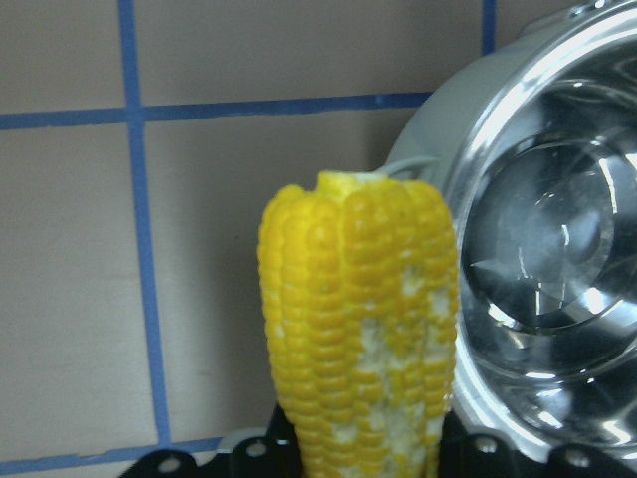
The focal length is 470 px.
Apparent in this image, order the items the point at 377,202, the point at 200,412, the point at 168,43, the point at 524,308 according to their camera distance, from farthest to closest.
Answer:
the point at 200,412 → the point at 524,308 → the point at 168,43 → the point at 377,202

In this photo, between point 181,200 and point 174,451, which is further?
point 181,200

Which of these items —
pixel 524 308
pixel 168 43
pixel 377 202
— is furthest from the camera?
pixel 524 308

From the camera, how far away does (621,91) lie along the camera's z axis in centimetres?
29.7

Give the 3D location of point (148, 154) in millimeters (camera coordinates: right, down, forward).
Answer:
(-123, -58, 322)

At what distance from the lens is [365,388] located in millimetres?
110

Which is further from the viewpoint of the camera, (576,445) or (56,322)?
(56,322)

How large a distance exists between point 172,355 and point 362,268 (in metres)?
0.285

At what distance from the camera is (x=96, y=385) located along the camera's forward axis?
345 millimetres

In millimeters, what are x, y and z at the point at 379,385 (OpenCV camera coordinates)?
(13, 35, 110)

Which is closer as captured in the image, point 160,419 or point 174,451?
point 174,451

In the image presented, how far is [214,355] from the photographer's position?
1.150ft

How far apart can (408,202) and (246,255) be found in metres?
0.247

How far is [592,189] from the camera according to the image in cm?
32.5

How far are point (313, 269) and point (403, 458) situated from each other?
0.177 feet

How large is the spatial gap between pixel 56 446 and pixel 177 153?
0.786ft

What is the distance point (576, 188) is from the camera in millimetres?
323

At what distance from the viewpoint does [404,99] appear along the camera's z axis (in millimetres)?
333

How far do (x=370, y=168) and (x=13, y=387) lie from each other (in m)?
0.307

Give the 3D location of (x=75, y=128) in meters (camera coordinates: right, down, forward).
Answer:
(-0.170, -0.074, 0.314)

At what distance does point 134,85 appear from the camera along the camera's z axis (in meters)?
0.311

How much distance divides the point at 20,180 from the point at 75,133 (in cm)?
4.9

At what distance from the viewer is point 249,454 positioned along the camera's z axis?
0.108 metres
